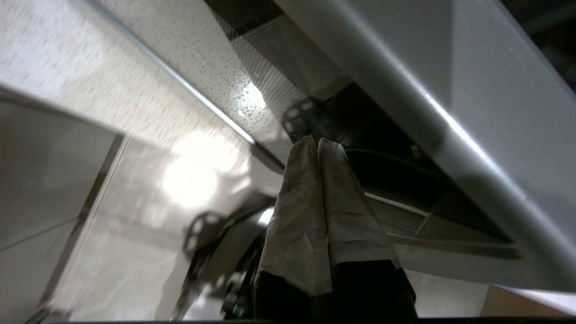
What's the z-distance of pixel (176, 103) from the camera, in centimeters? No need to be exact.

31 centimeters or so.

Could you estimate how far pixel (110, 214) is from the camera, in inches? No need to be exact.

Roughly 38 inches from the viewpoint.

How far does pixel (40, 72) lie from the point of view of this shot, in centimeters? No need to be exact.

Looks like 28 centimeters.

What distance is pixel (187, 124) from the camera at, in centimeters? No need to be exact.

Maybe 32 centimeters.

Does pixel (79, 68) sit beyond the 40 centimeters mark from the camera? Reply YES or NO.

NO

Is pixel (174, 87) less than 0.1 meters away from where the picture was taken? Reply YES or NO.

NO

